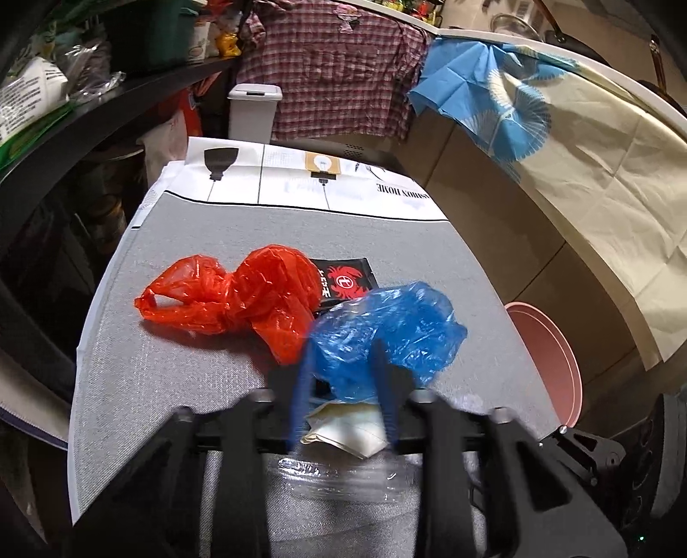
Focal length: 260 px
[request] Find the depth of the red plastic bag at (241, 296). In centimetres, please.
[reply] Roughly 16.1 centimetres
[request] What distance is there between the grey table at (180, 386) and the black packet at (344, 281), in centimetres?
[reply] Roughly 17.8 centimetres
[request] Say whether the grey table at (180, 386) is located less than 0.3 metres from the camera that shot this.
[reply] Yes
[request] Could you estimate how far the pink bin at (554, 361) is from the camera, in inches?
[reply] Roughly 15.0 inches
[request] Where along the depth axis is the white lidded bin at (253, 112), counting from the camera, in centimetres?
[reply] Roughly 75.3 centimetres
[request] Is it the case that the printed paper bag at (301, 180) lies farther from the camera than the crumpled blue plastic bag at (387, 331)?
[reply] Yes
